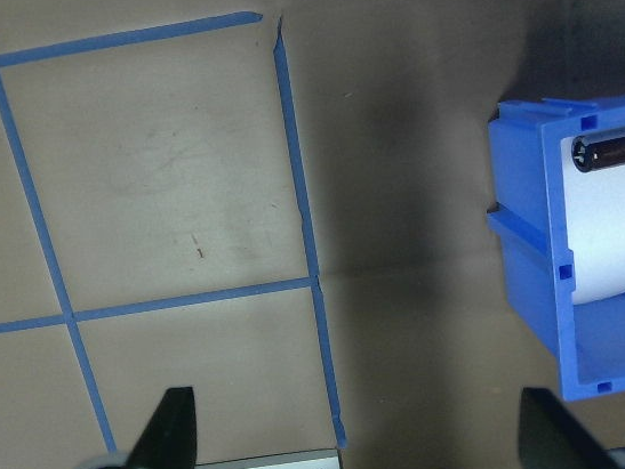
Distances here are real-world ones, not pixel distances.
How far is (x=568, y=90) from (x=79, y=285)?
471 millimetres

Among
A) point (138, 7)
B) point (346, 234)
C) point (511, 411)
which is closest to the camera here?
point (138, 7)

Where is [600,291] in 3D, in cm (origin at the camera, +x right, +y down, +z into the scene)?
(26.2, 5.2, 48.5)

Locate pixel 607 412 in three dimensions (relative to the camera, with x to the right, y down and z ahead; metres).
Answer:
(0.298, 0.180, 0.540)

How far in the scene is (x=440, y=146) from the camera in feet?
1.517

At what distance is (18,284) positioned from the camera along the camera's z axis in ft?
1.623

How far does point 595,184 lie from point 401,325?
0.700ft

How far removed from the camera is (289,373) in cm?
52.7

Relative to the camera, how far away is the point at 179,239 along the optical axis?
484 millimetres

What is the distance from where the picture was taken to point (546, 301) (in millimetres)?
390

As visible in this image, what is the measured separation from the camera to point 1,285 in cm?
49.5

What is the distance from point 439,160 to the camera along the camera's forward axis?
46.6cm

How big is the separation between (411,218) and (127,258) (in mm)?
265

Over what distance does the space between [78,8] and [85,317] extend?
0.278m

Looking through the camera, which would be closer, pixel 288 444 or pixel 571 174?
pixel 571 174

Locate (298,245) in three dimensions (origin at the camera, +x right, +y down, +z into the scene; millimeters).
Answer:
(-13, 11, 487)

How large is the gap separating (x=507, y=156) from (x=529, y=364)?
0.226 m

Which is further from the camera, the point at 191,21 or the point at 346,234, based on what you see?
the point at 346,234

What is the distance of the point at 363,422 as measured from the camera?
544 mm

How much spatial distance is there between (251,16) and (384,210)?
20.0 centimetres

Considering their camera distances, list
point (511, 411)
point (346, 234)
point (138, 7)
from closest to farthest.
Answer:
point (138, 7) < point (346, 234) < point (511, 411)

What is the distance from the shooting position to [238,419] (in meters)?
0.542
